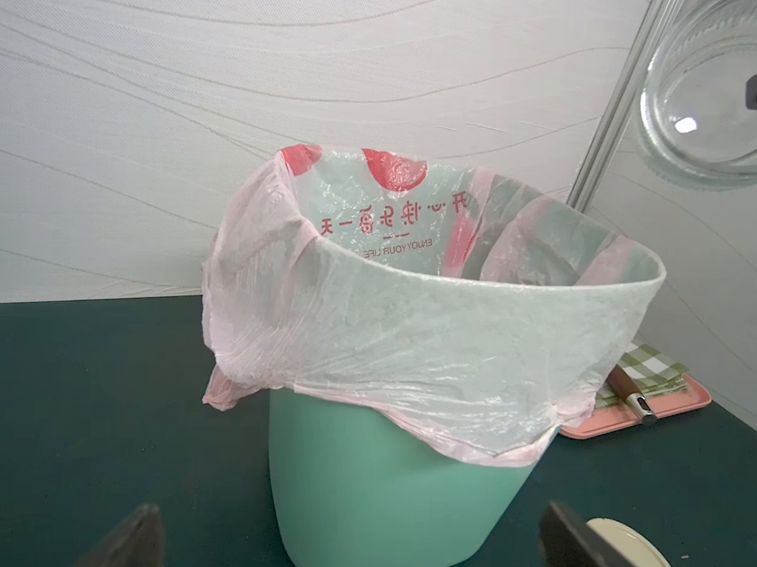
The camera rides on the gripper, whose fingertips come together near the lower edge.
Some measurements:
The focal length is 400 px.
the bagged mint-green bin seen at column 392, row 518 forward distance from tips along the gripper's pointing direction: 101 millimetres
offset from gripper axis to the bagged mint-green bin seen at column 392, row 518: 26 millimetres to the right; 131 millimetres down
